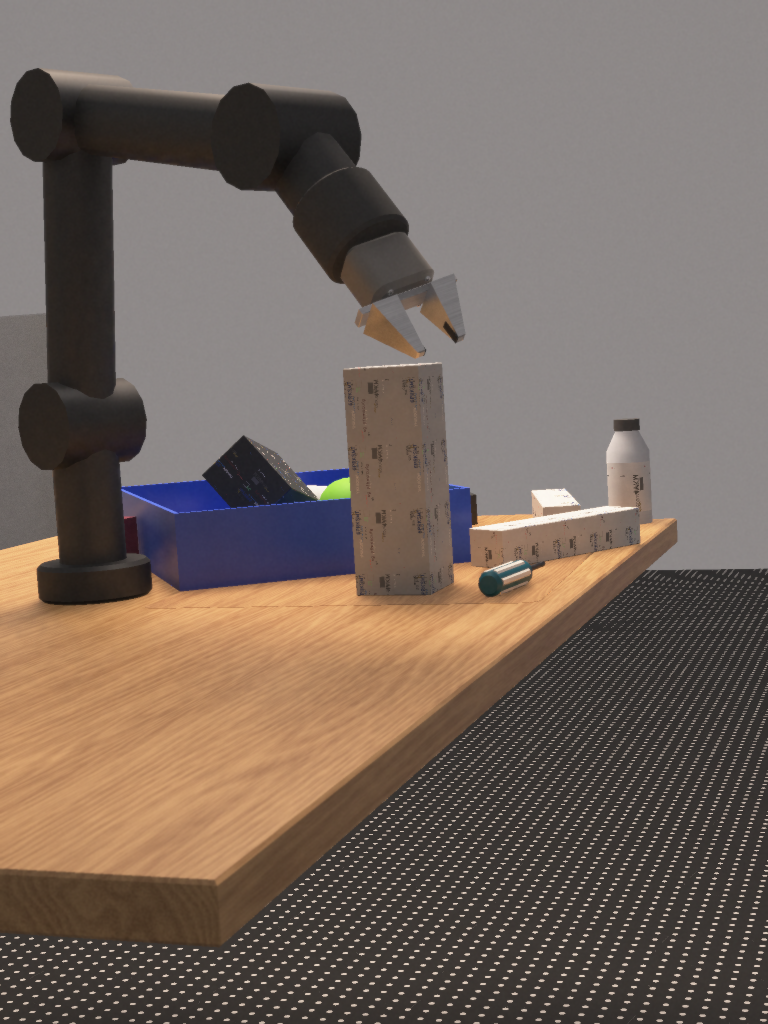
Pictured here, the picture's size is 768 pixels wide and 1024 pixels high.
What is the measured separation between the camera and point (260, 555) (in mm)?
1575

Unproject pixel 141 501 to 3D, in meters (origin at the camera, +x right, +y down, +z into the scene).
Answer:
(-0.258, -0.011, 1.734)

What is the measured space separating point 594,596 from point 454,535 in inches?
8.76

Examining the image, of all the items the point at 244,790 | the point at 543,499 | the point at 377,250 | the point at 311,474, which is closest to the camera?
the point at 244,790

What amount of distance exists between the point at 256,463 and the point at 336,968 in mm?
1013

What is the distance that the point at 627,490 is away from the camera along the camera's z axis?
6.145 ft

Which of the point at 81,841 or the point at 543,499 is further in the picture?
the point at 543,499

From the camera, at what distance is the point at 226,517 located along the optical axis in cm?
156.2

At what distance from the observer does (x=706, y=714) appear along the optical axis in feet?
12.631

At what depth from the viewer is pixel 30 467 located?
478.9 centimetres

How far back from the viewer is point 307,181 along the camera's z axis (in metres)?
1.252

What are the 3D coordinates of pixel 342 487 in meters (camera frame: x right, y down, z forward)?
(-0.045, -0.027, 1.768)

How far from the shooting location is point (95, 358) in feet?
4.936

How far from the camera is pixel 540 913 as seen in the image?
2.580 m

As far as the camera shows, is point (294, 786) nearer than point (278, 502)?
Yes

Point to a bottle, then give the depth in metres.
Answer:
[629, 469], 1.870 metres

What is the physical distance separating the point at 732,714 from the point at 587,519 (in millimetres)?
2317
